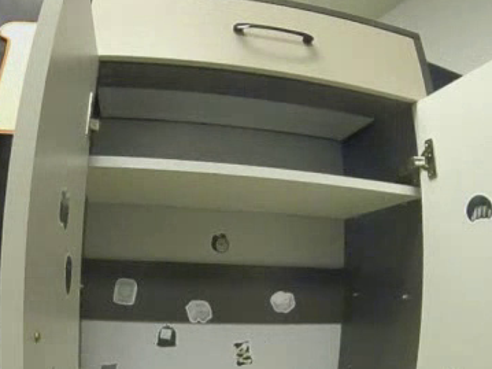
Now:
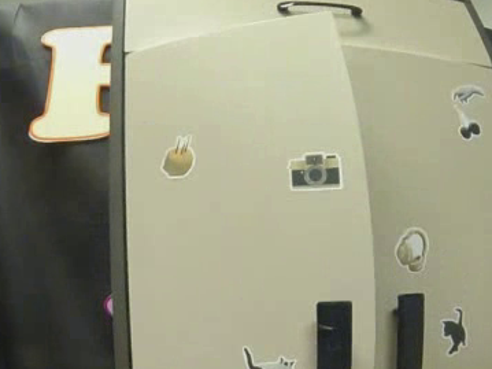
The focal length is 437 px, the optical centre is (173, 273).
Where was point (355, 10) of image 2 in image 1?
[306, 37]
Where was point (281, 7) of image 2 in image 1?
[237, 27]
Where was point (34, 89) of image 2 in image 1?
out of view
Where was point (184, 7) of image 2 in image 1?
[145, 18]
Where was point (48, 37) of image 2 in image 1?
[5, 29]
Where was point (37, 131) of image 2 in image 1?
out of view
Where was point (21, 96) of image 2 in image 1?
out of view
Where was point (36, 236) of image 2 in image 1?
out of view
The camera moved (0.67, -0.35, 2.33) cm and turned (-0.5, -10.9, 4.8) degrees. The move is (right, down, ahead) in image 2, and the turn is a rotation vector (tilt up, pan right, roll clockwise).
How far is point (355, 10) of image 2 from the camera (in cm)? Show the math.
In image 1: (306, 37)
Lens distortion: too large to triangulate
Depth: about 44.5 cm
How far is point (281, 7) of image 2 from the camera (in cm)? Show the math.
In image 1: (237, 27)
Lens distortion: too large to triangulate
Depth: about 45.8 cm
